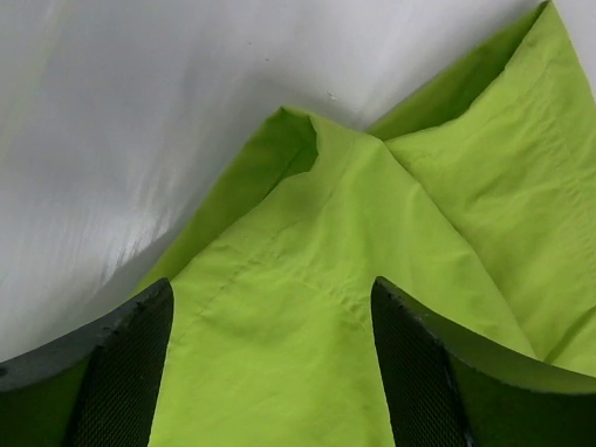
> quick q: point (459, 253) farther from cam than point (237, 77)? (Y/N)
Y
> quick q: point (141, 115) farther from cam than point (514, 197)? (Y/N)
N
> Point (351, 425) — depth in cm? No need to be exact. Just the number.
27
